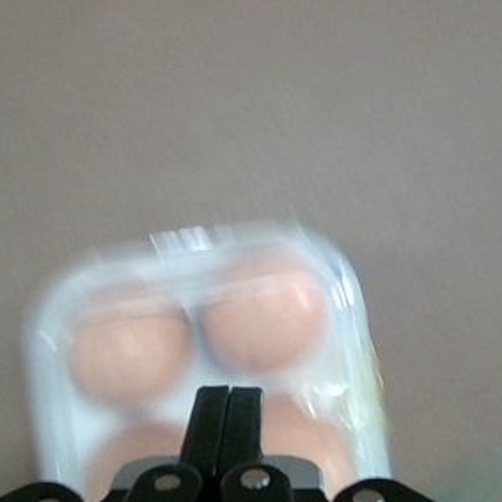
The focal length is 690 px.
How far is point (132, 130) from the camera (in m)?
0.270
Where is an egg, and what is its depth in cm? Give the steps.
Location: (265, 309)
Endpoints: (208, 341), (320, 284)
Size in the image = √((320 - 208)² + (341 - 284)²) = 126 px
Physical size ≈ 4.3 cm
Distance = focal length · physical size / size in the image = 690 · 4.3 / 126 = 23.5 cm
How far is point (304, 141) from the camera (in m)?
0.281
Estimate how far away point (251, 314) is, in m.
0.231
